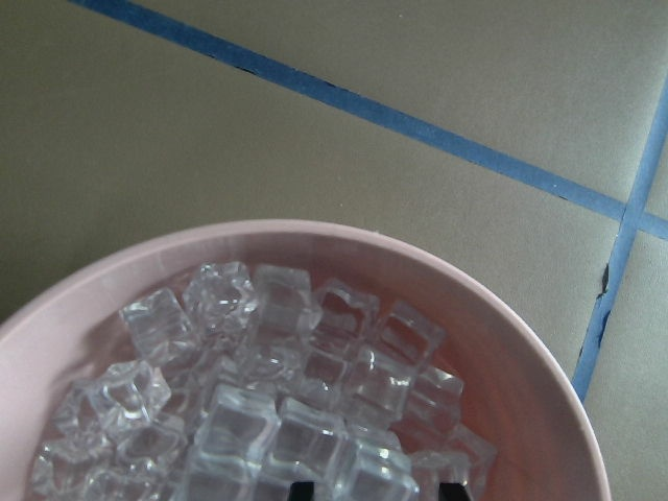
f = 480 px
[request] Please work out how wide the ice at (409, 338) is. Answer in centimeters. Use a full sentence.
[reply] A grasp on the ice at (409, 338) requires a jaw opening of about 2.3 centimeters.
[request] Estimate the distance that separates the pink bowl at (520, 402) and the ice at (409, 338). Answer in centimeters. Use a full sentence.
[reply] The direct distance between the pink bowl at (520, 402) and the ice at (409, 338) works out to 4.4 centimeters.
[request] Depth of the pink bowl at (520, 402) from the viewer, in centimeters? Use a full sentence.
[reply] Relative to the camera, the pink bowl at (520, 402) sits at a depth of 16.5 centimeters.
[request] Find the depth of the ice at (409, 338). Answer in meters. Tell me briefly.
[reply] The ice at (409, 338) sits 0.183 meters from the camera.
